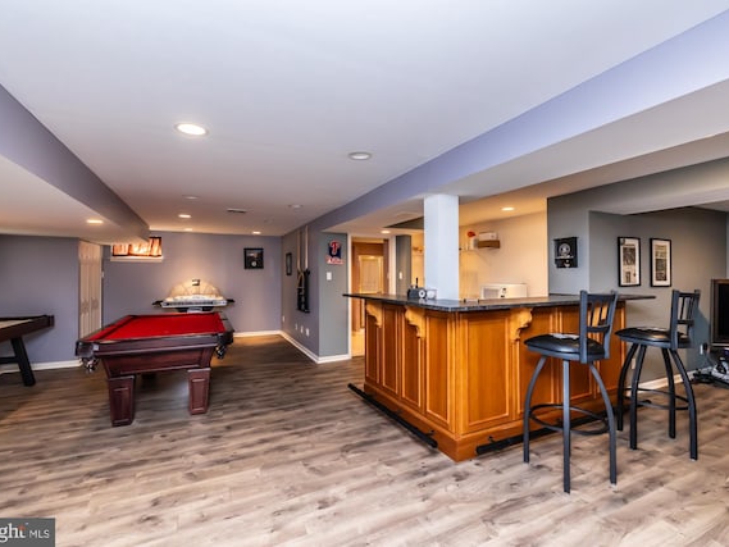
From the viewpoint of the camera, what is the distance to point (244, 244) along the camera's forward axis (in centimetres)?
785

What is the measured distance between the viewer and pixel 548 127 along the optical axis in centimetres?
195

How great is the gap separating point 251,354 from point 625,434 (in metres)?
5.02

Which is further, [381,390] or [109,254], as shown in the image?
[109,254]

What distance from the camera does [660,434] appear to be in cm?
291

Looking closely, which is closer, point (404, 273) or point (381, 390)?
point (381, 390)

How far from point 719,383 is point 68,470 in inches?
243

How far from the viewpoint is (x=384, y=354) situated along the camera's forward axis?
142 inches

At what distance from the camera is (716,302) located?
427 cm

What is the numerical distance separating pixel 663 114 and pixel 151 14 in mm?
2019

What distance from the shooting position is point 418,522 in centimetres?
193

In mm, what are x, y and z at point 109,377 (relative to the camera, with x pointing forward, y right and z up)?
(3299, -2158, -882)

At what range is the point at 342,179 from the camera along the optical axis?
11.6 ft

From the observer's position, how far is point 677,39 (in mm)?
1396

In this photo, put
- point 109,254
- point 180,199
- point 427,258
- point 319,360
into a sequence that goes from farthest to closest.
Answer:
point 109,254 → point 319,360 → point 180,199 → point 427,258

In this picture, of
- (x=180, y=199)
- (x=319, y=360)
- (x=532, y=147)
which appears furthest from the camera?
(x=319, y=360)

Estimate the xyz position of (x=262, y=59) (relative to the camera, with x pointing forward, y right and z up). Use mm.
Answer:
(1602, -425, 893)

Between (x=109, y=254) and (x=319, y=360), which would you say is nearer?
(x=319, y=360)

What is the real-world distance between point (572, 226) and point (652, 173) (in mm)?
841

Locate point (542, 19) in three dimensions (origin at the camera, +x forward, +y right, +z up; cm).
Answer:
(134, 64, 91)

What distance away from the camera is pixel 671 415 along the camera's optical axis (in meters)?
2.79

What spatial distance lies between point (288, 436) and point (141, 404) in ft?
6.06

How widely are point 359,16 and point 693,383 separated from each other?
5276 mm
